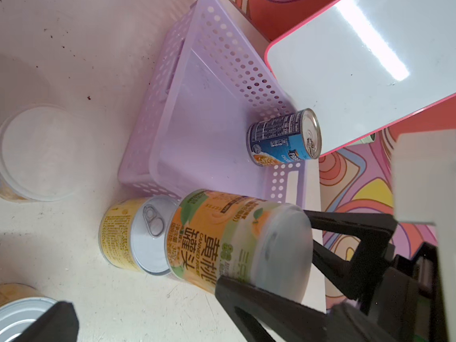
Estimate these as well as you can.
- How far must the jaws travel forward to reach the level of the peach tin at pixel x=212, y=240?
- 8.8 centimeters
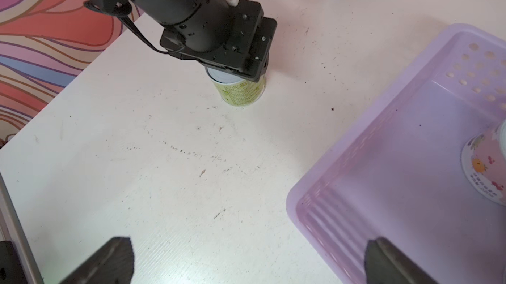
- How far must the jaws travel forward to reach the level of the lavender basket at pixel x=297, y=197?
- 9.9 centimeters
